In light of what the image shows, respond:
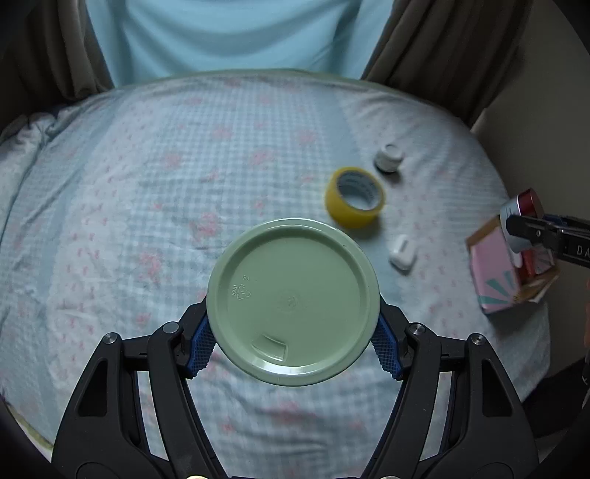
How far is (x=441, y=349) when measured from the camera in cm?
6.1

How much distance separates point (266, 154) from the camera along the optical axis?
0.399 meters

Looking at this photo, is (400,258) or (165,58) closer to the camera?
(400,258)

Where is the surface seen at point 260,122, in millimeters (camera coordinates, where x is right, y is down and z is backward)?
(-72, -224, -443)

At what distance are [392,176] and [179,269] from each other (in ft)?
1.380

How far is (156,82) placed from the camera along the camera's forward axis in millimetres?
485

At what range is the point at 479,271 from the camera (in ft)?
1.069

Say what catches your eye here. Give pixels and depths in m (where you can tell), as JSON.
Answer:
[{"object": "pale green lid", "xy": [293, 300], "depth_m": 0.085}, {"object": "box", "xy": [494, 273]}, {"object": "red-lidded jar", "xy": [524, 206]}, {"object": "white earbud case", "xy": [402, 252], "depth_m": 0.329}]

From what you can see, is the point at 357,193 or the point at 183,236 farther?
the point at 357,193

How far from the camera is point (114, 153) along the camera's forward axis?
35.2cm

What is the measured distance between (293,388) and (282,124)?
0.471 metres

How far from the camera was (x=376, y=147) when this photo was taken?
1.537 ft

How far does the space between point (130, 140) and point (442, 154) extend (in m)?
0.778

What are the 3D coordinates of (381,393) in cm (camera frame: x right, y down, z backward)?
(11.4, 21.7, -22.3)

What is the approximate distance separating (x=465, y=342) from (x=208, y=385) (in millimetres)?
266

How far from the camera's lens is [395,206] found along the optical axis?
0.389 metres

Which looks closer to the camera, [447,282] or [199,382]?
[199,382]

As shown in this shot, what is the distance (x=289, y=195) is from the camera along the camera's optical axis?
1.211 feet
